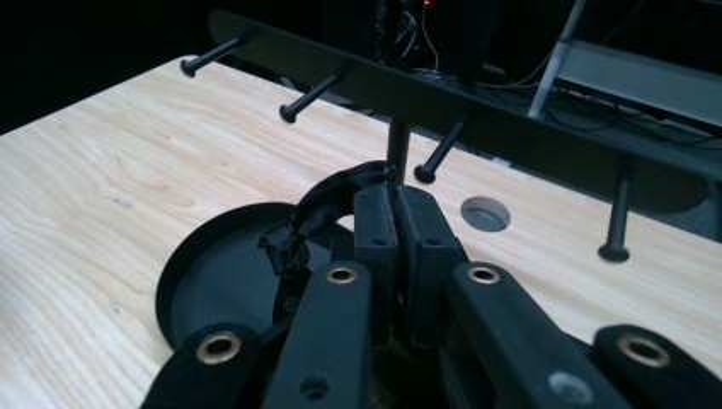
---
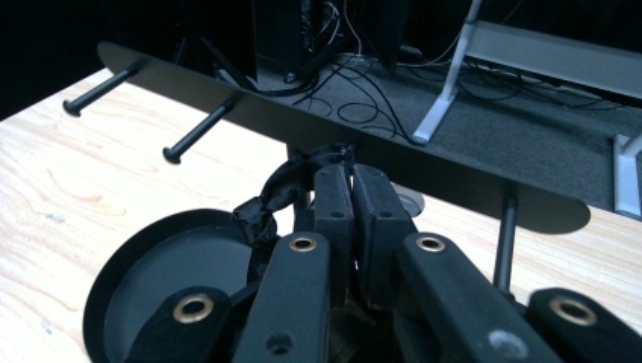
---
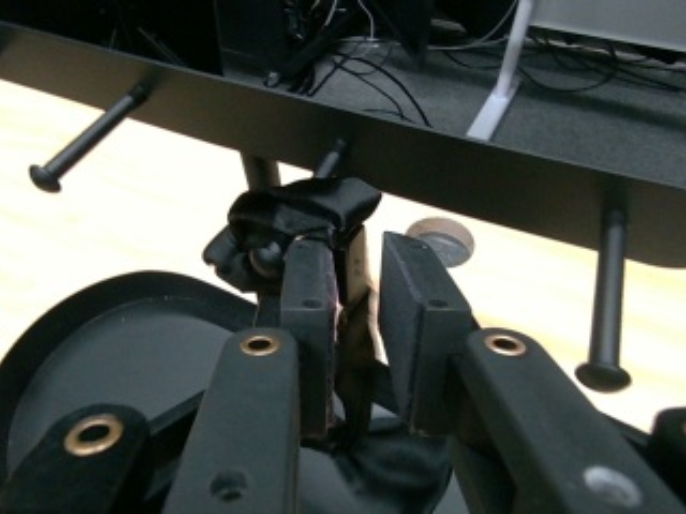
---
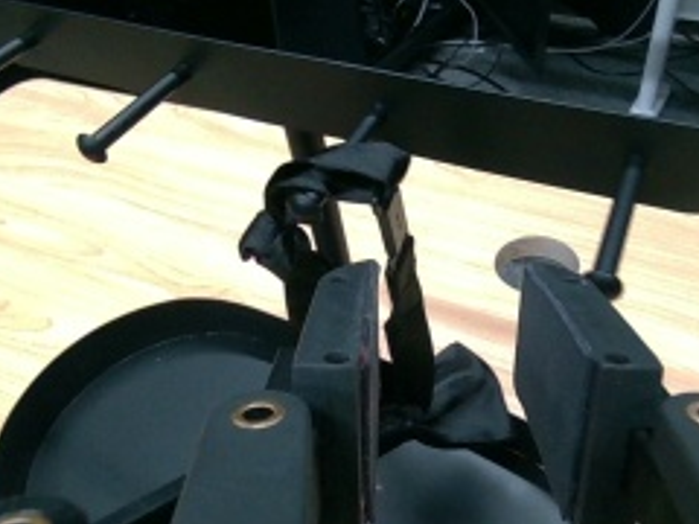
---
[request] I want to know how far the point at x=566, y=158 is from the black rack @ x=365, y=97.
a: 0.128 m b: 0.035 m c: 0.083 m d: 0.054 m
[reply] d
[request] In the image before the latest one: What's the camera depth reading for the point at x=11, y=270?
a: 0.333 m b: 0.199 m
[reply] a
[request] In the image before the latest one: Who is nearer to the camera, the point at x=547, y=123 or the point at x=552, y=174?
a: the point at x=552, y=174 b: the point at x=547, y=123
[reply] a
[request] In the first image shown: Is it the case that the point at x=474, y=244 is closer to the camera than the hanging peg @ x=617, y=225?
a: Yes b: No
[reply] b
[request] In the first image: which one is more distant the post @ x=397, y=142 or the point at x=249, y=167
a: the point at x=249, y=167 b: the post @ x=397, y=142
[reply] a
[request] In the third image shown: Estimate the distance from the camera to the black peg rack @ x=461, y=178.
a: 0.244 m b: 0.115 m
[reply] b
